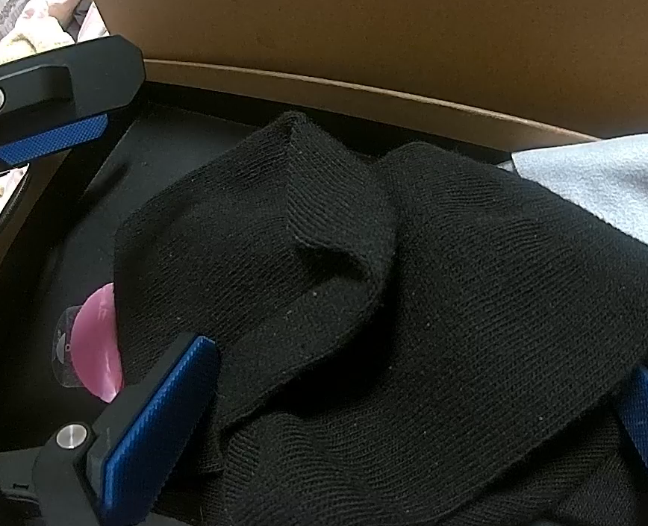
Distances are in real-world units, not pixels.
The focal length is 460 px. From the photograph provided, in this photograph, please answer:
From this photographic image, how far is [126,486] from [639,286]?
9.6 centimetres

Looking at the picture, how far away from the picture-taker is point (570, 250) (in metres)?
0.08

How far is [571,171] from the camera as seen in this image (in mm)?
87

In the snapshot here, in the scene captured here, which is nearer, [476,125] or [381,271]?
[381,271]

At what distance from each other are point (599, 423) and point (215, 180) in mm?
106

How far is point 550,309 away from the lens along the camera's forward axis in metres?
0.07

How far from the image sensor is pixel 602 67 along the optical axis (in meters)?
0.08

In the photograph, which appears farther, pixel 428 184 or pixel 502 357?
pixel 428 184

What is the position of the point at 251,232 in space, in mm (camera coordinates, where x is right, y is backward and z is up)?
(-16, -100, 6)

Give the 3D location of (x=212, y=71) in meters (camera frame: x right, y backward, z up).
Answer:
(-0.047, -0.169, 0.074)

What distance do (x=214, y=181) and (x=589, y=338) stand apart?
0.295 feet

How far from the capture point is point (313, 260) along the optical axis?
0.09m

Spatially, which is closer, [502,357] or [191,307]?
[502,357]

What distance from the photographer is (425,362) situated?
8.1 centimetres

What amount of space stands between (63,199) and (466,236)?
191mm

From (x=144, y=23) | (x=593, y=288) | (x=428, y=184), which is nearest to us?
(x=593, y=288)

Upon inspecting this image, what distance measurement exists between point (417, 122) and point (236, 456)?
0.10 meters

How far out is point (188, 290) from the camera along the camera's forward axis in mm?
105

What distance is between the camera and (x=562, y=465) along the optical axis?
8.2 centimetres

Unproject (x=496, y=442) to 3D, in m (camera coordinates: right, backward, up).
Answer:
(0.028, -0.072, -0.032)

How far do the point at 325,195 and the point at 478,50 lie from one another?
0.180 feet

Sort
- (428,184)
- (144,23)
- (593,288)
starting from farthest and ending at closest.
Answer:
(144,23), (428,184), (593,288)

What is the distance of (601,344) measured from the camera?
7.0 cm
